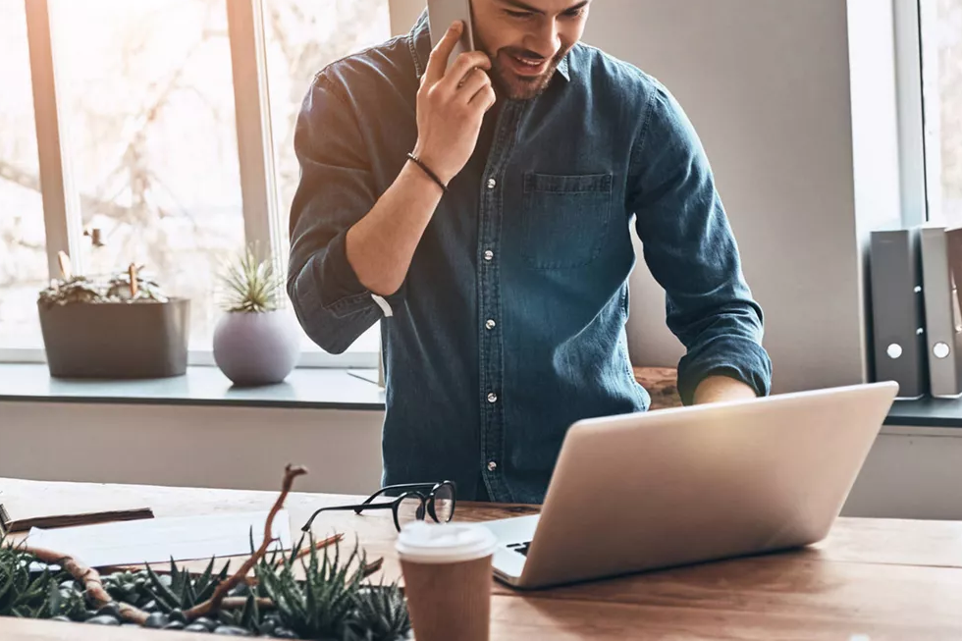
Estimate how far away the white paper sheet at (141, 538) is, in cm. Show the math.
Endpoints: (26, 544), (290, 523)
True span ≈ 31.7 cm
Span in the image = √((290 - 26)² + (544 - 523)²) = 265 px
Focal length ≈ 1230 px
Distance = focal length × true span / span in the image = 1230 × 31.7 / 265 = 147.1 cm
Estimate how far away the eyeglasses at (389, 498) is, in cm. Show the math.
Endpoints: (301, 528), (457, 502)
True span ≈ 19.2 cm
Span in the image = √((457 - 301)² + (528 - 502)²) = 158 px
Distance = focal length × true span / span in the image = 1230 × 19.2 / 158 = 149.5 cm
